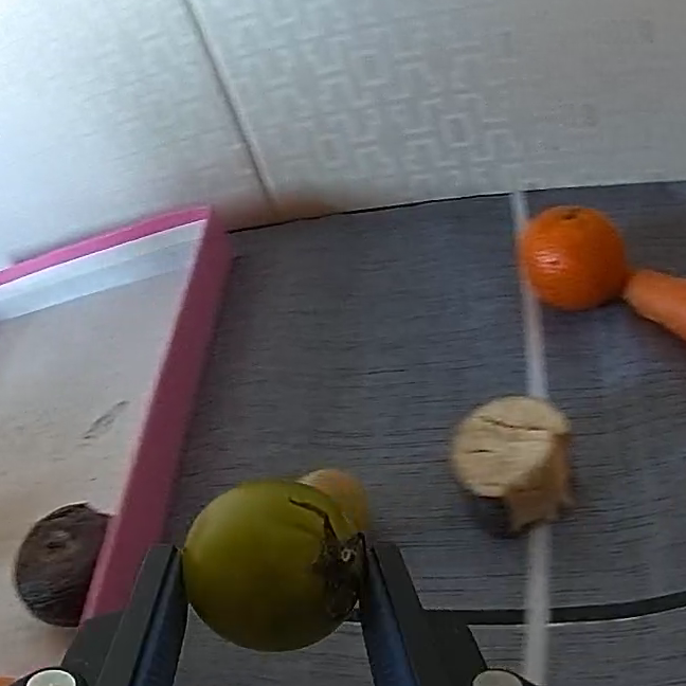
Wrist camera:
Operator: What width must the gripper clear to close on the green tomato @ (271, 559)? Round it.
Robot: I'd say 3 cm.
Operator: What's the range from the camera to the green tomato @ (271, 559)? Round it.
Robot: Depth: 10 cm.
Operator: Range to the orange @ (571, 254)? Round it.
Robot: About 20 cm.
